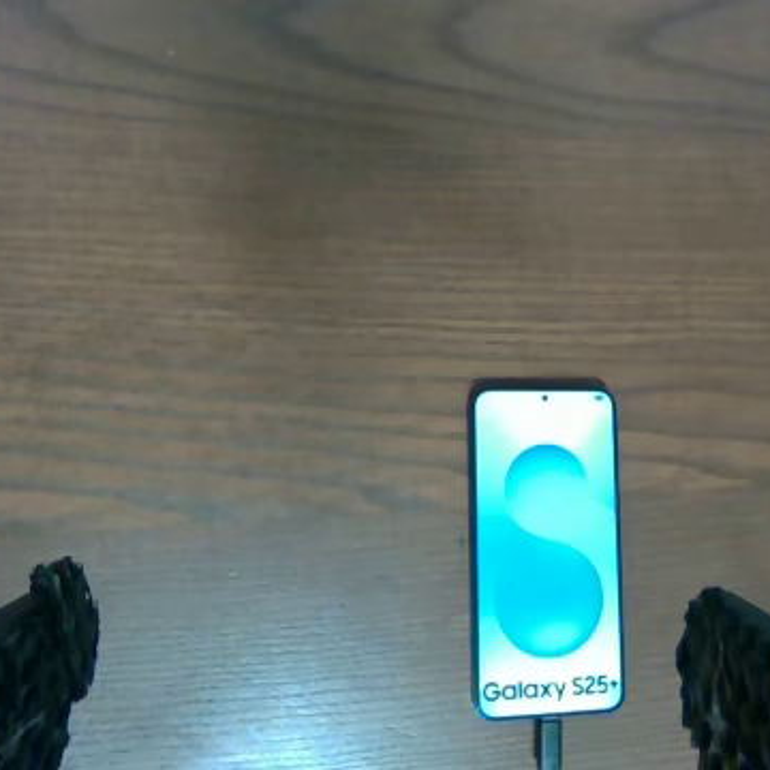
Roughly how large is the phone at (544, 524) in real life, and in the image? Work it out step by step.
Actual size ≈ 16.2 cm
Opposite edges: (540, 379), (550, 714)
Apparent size = √((550 - 540)² + (714 - 379)²) = 335 px
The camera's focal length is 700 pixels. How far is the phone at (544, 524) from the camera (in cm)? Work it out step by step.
Depth = focal length · actual size / apparent size = 700 · 16.2 / 335 = 33.9 cm
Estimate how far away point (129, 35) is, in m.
0.334
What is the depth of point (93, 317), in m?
0.318
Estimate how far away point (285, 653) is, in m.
0.319
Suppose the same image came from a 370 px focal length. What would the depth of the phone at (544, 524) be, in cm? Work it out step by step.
Depth = focal length · actual size / apparent size = 370 · 16.2 / 335 = 17.9 cm
